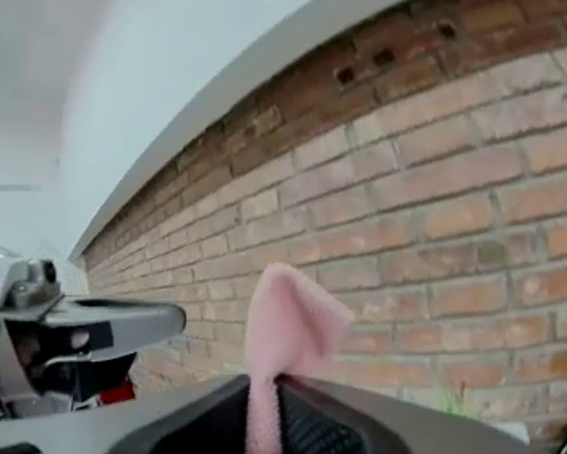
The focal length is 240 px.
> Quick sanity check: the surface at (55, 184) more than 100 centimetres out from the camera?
Yes
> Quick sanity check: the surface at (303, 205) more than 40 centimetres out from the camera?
Yes
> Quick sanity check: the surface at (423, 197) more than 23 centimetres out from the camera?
Yes
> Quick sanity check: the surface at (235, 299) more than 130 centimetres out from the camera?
No
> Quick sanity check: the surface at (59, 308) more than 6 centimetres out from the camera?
Yes
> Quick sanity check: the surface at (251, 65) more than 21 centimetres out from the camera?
Yes
